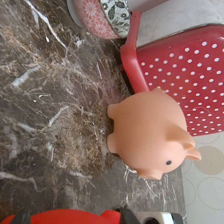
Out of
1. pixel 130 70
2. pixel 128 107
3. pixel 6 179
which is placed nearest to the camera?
pixel 6 179

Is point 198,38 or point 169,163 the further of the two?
point 198,38

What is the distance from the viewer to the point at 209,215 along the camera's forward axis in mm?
796

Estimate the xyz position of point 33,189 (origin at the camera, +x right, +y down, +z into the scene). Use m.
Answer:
(-0.069, 0.064, 0.163)

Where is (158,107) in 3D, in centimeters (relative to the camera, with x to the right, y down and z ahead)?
(6.0, -0.6, 28.4)

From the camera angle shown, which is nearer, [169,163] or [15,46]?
[15,46]

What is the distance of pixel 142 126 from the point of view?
0.906 feet

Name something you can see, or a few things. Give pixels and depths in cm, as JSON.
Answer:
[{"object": "pale pink piggy bank", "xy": [147, 131], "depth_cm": 27.2}]

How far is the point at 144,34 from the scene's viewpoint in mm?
396

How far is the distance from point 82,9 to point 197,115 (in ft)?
1.06

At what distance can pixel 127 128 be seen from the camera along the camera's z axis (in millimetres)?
289

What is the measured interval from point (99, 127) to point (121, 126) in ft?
0.11

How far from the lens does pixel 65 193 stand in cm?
20.0

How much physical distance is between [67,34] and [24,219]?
21.9 centimetres

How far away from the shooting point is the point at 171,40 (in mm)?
351

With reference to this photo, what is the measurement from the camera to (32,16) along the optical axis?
19.3cm

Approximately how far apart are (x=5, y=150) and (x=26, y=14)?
0.423 ft

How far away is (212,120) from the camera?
1.485ft
